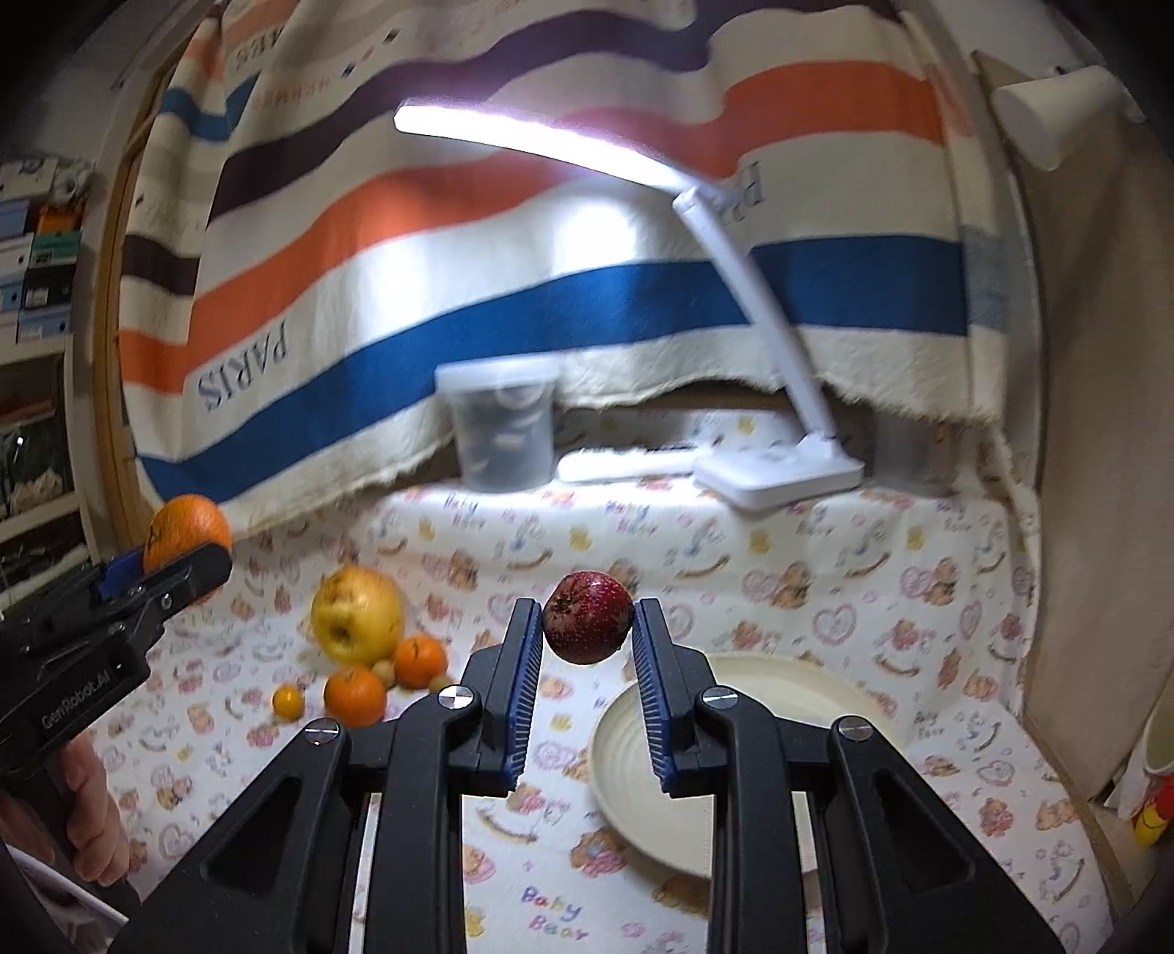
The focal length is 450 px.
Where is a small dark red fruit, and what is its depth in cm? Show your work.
Pixel: (588, 607)
Edge pixels: (562, 658), (612, 578)
Span in pixels = √((612 - 562)² + (658 - 578)²) = 94 px
Physical span ≈ 2.6 cm
Distance from the camera = focal length × physical span / span in pixels = 450 × 2.6 / 94 = 12.4 cm
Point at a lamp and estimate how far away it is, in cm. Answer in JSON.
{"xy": [760, 478], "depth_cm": 29.4}
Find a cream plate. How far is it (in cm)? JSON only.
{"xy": [670, 829], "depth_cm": 19.6}
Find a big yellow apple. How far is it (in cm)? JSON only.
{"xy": [356, 610], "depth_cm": 32.1}
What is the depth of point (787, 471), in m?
0.305
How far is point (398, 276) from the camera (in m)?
0.313
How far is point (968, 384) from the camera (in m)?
0.206
